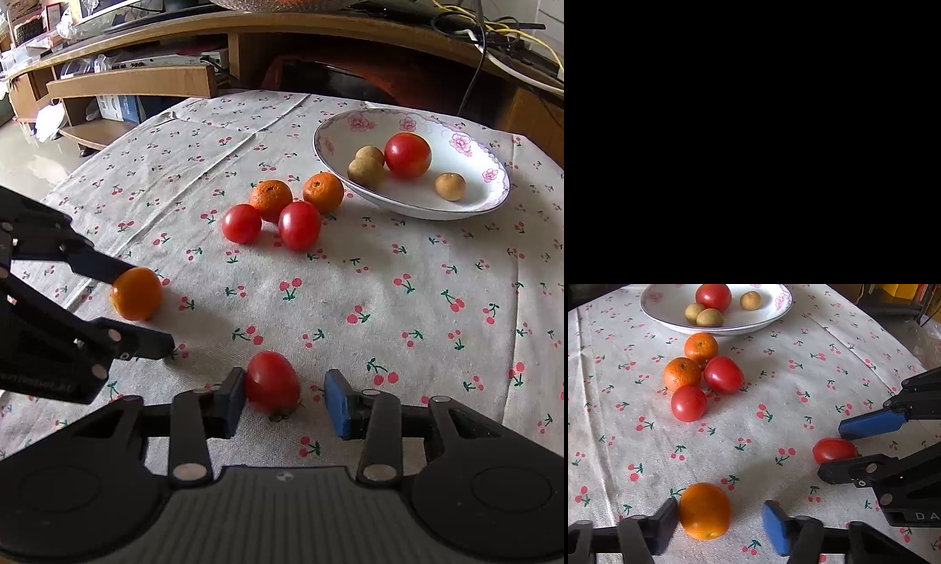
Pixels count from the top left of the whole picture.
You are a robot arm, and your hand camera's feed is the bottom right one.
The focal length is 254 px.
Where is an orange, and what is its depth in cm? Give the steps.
Location: (704, 510)
Edge pixels: (703, 483), (706, 540)
Apparent span = √((706 - 703)² + (540 - 483)²) = 57 px
Actual span ≈ 3.3 cm
Depth = focal length × actual span / apparent span = 254 × 3.3 / 57 = 14.7 cm
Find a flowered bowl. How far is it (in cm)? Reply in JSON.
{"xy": [661, 291], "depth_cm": 28.5}
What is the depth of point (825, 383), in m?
0.230
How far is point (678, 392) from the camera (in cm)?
19.3
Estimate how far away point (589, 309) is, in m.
0.308
